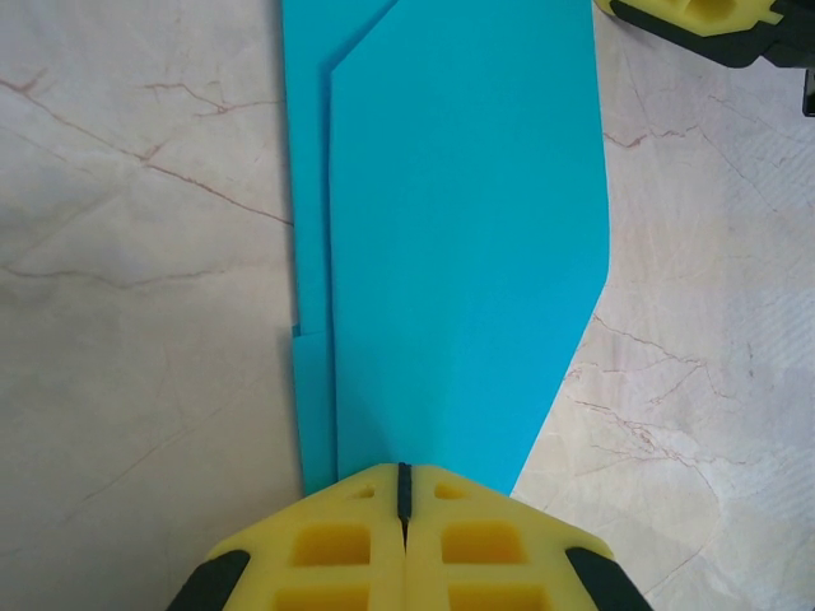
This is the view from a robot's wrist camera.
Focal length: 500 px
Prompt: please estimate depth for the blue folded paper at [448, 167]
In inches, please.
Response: 3.9

